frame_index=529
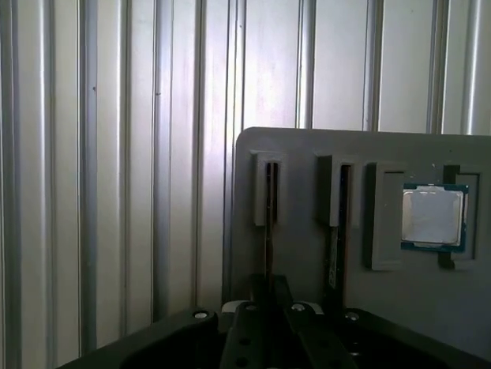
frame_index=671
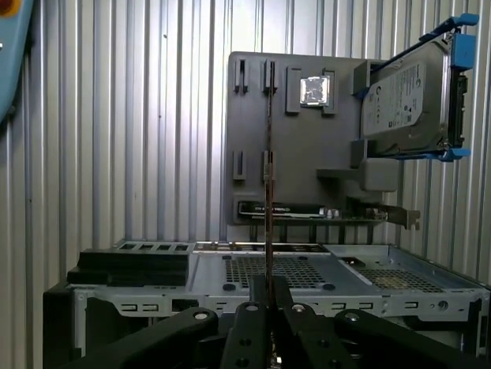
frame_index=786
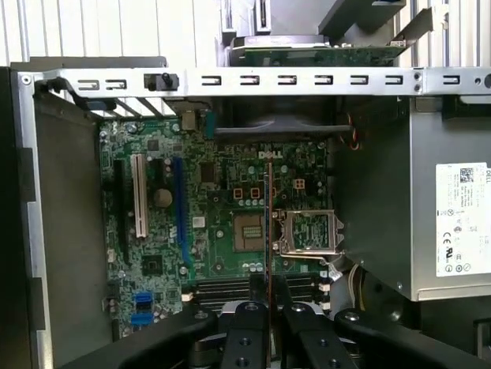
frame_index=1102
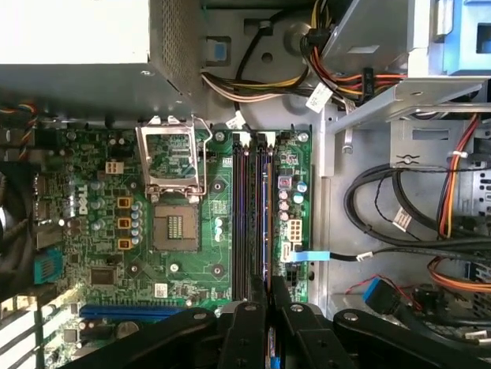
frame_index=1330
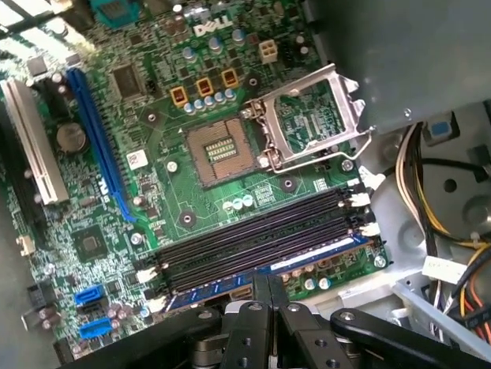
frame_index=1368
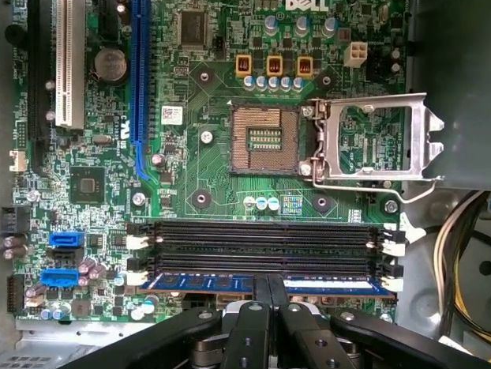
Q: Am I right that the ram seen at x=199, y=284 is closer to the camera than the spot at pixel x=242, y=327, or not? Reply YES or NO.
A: NO
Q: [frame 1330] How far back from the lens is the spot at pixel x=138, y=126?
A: 220 mm
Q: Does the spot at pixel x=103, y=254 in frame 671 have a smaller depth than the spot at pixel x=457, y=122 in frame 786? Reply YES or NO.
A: NO
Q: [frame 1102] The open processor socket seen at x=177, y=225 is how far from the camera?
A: 276 mm
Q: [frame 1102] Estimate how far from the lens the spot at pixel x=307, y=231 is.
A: 274 mm
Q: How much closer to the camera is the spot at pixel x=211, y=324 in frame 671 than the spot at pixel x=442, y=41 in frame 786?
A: 265 mm
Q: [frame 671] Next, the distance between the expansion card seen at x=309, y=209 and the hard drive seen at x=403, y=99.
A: 143 mm
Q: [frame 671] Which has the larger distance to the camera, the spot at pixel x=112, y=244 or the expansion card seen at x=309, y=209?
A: The spot at pixel x=112, y=244
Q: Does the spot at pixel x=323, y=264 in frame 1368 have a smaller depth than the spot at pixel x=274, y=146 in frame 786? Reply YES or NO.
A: YES
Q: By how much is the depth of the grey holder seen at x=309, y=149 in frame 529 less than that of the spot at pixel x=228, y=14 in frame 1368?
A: 26 mm
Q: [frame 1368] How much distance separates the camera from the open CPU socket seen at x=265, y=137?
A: 193 mm
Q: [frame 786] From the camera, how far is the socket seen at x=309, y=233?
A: 351 mm
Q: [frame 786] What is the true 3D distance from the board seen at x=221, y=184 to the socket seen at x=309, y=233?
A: 111 mm
